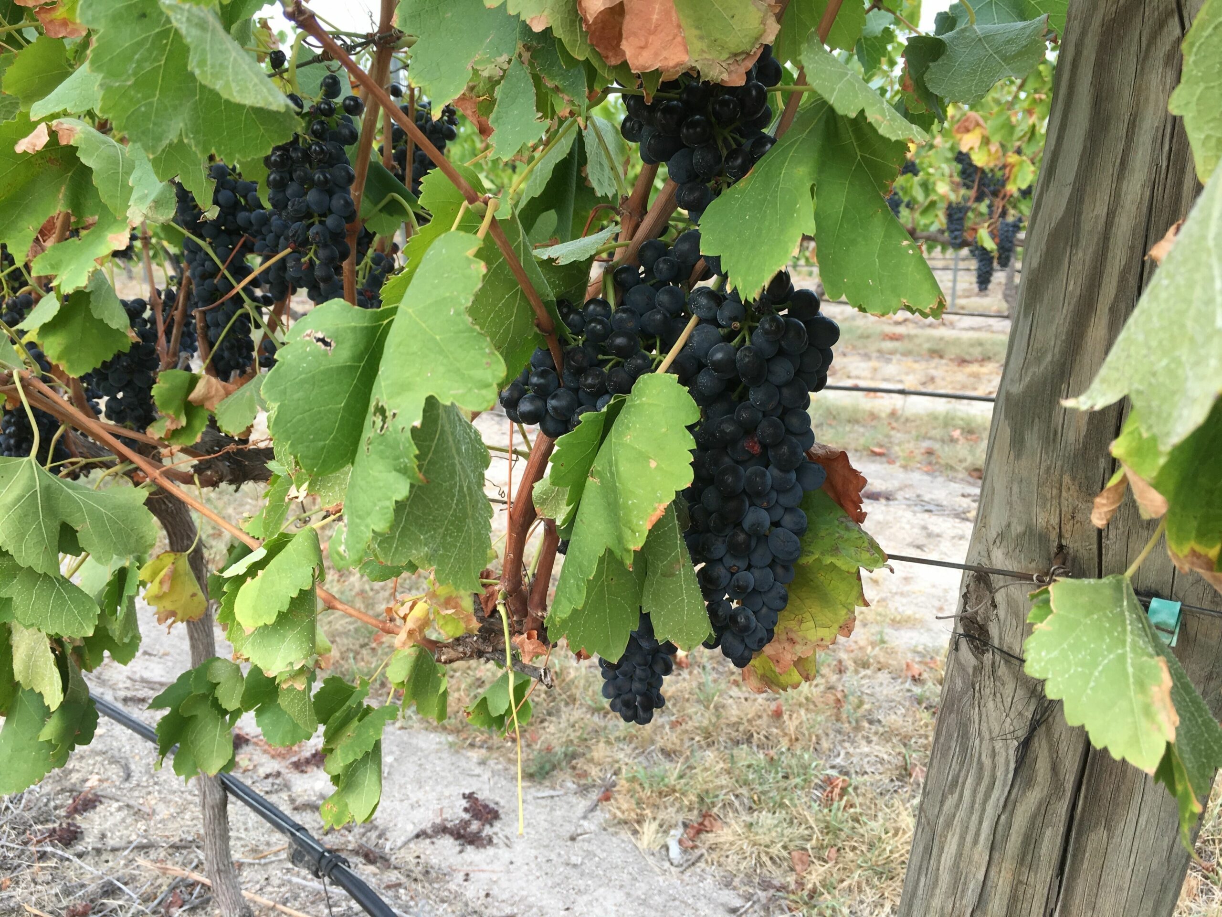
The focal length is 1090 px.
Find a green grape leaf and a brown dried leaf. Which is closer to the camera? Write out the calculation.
Green grape leaf: at (417, 377), depth: about 43.2 cm
Brown dried leaf: at (841, 479), depth: about 60.5 cm
Compare the depths: 43.2 < 60.5
Closer: green grape leaf
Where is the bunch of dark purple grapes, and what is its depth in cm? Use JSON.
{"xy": [753, 453], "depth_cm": 54.6}
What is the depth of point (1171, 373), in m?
0.31
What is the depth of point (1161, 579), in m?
0.56
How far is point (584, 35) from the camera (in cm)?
46.7
